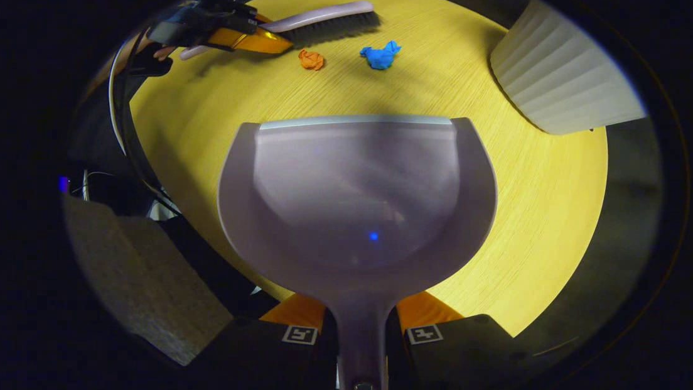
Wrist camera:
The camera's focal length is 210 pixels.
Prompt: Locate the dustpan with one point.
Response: <358, 203>

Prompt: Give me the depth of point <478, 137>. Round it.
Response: 14 cm

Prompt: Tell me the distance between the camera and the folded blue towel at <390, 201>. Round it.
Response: Can't see any folded blue towel

